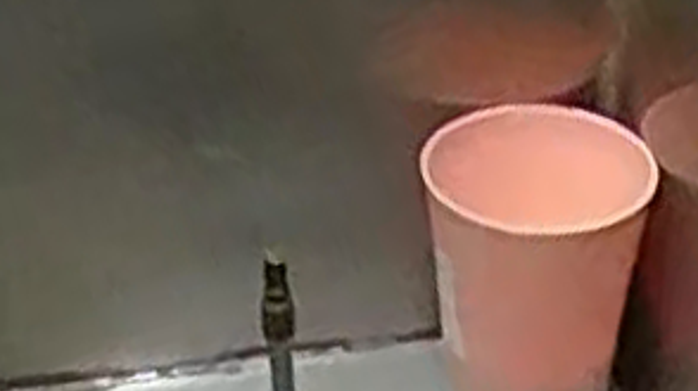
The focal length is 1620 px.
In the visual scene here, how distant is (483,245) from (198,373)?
0.24 metres

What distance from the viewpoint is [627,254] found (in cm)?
100.6

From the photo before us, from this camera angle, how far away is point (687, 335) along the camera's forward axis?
3.266 feet

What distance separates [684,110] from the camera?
101.3 centimetres

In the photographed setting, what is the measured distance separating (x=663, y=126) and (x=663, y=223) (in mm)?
80

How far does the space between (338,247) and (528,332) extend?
242mm

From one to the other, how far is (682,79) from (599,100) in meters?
0.07

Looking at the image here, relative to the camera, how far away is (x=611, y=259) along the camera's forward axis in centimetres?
100.7

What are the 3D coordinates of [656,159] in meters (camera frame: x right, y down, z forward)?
(0.188, -0.022, 0.981)

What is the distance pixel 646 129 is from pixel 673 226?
3.54 inches

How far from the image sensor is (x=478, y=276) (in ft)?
3.33

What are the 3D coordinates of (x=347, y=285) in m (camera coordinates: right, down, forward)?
(-0.001, 0.069, 1.243)

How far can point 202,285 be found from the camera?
1.42 m

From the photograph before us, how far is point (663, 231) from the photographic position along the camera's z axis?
3.223 ft

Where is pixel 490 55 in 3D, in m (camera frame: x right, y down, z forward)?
(0.104, -0.104, 1.192)

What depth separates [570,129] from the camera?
3.407 feet

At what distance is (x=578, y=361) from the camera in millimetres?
1055

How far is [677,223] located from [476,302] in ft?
0.46
